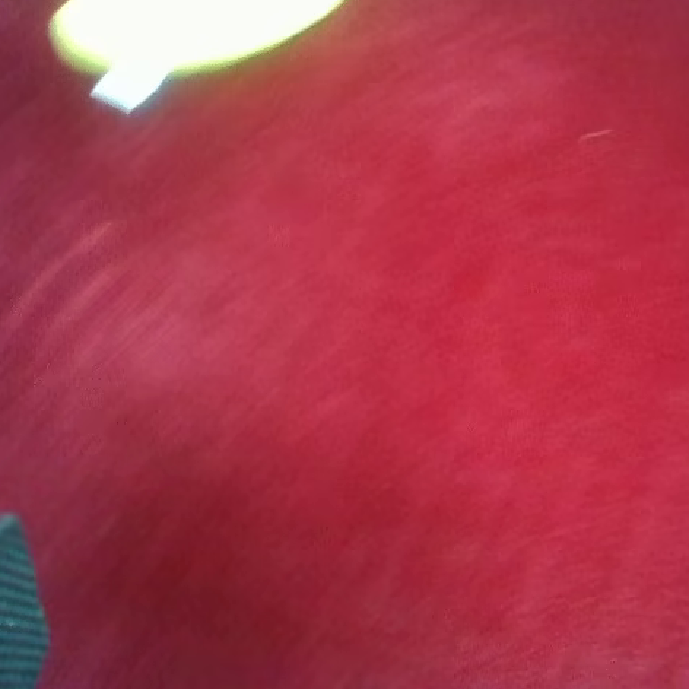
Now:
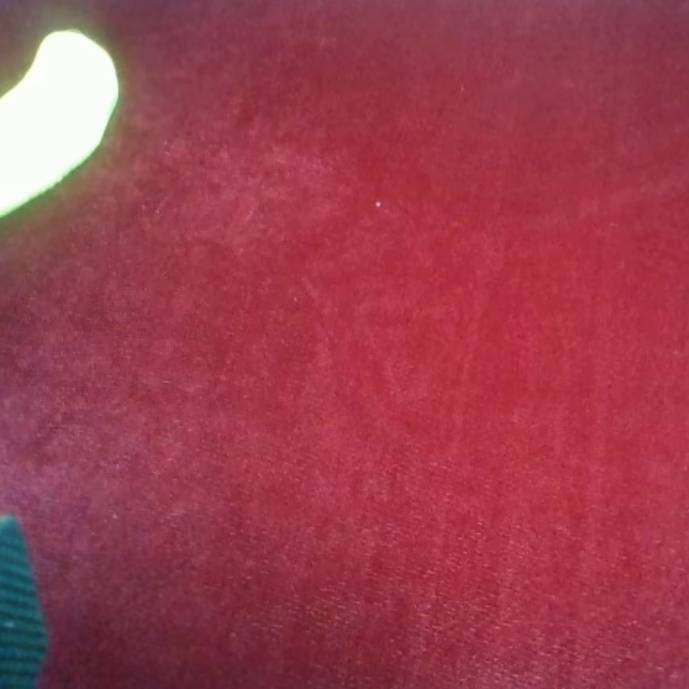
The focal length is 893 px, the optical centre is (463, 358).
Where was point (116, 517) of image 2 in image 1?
[276, 391]
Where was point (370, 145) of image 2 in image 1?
[600, 68]
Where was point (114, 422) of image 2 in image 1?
[292, 299]
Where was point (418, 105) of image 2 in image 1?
[661, 34]
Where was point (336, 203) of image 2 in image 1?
[550, 124]
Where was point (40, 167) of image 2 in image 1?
[272, 25]
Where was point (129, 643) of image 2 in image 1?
[264, 513]
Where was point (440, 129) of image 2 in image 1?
[678, 65]
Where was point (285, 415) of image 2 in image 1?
[451, 333]
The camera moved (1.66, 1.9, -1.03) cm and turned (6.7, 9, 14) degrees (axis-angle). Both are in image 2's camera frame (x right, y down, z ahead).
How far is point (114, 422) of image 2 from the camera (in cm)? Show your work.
In image 1: (292, 299)
Lens distortion: small
Without the rotation = (292, 299) rotated by (-6.7, -9, -14) degrees = (145, 465)
Shift in y = 465 - 422 = 43 px
Pixels from centre = 465 - 358 = 107 px
Depth = (focal length * move down - pixels from centre * move ahead) / shift = (893 * 1.9 - 107 * (-1.03)) / 43 = (1696.7 - (-110.21)) / 43 = 1806.91 / 43 = 42.0 cm
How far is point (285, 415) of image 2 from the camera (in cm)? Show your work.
In image 1: (451, 333)
Lens distortion: small
Without the rotation = (451, 333) rotated by (-6.7, -9, -14) degrees = (317, 458)
Shift in y = 458 - 415 = 43 px
Pixels from centre = 458 - 358 = 100 px
Depth = (focal length * move down - pixels from centre * move ahead) / shift = (893 * 1.9 - 100 * (-1.03)) / 43 = (1696.7 - (-103)) / 43 = 1799.7 / 43 = 41.9 cm
